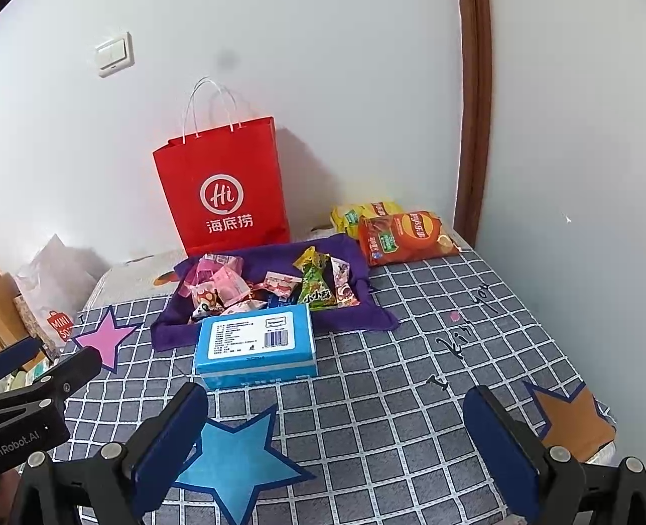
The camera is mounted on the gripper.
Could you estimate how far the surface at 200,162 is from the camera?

Around 0.514 metres

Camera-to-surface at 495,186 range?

Around 0.660 metres

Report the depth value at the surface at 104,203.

Around 0.614 metres

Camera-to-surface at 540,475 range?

Around 0.049 metres

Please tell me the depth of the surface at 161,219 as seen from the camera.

Around 0.673 metres

